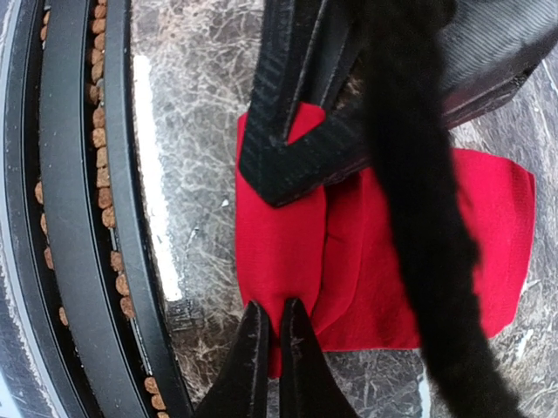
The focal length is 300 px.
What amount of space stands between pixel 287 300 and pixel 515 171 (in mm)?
121

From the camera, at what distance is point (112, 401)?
9.0 centimetres

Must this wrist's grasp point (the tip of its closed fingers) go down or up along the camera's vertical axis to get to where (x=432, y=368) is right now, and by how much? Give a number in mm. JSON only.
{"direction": "down", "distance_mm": 41}

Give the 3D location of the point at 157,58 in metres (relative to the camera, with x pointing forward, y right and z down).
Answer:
(0.093, -0.041, -0.055)

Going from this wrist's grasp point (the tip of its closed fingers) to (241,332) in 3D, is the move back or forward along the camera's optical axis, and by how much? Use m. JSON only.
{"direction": "back", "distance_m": 0.018}

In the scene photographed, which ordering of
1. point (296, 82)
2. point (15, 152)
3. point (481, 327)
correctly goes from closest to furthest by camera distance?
point (296, 82) < point (15, 152) < point (481, 327)

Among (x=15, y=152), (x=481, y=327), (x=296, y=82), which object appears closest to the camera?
(x=296, y=82)

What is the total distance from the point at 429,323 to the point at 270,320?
0.070 metres

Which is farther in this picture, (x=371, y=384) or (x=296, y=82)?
(x=371, y=384)

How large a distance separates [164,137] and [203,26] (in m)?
0.045

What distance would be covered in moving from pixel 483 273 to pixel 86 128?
0.170 m

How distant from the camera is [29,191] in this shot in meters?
0.090

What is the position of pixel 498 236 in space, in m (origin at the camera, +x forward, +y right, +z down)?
(0.105, 0.101, 0.012)

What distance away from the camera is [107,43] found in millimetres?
91

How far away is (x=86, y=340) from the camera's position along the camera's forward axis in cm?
9.0

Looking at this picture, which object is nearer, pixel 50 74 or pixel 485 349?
pixel 50 74

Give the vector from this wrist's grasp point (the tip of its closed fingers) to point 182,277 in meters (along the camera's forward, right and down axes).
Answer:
(0.014, -0.030, -0.007)

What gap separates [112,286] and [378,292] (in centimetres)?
9.6

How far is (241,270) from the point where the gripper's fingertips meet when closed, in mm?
16

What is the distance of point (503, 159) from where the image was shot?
4.16 inches

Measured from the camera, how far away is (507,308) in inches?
4.24

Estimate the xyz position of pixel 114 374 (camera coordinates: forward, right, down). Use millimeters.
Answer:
(91, -59, 62)

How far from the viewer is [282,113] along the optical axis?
0.226ft

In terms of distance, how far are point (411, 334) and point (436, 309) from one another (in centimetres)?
1.4

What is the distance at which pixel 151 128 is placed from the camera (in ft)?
0.307

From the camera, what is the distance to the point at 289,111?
2.70 inches

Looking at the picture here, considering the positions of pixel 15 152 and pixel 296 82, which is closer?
pixel 296 82
